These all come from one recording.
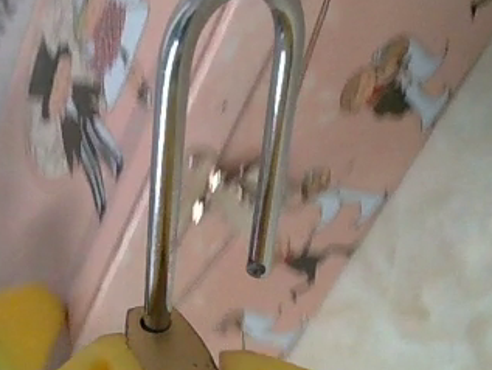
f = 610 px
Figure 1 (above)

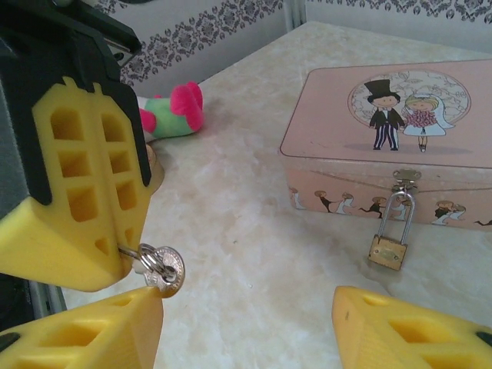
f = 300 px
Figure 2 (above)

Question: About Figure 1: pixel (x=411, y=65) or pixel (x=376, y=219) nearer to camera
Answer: Of pixel (x=411, y=65) and pixel (x=376, y=219), the one in front from the camera's view is pixel (x=411, y=65).

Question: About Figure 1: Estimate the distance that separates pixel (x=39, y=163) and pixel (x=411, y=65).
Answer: The vector from pixel (x=39, y=163) to pixel (x=411, y=65) has a length of 14.9 cm.

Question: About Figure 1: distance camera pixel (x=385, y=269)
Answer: The distance between the camera and pixel (x=385, y=269) comes out to 20.3 cm.

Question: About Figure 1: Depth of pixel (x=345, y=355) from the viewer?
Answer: Looking through the camera, pixel (x=345, y=355) is about 21.2 cm away.

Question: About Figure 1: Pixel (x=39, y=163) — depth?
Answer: Relative to the camera, pixel (x=39, y=163) sits at a depth of 24.2 cm.

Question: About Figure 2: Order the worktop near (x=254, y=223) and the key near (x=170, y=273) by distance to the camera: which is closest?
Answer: Comparing the worktop near (x=254, y=223) and the key near (x=170, y=273), the smaller distance from the camera belongs to the key.

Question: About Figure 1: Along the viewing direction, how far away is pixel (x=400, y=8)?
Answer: The estimated depth of pixel (x=400, y=8) from the camera is 16.1 cm.

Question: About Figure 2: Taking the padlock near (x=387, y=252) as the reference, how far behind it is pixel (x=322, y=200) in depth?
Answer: Compared with the padlock near (x=387, y=252), pixel (x=322, y=200) is farther from the lens by 5.3 cm.

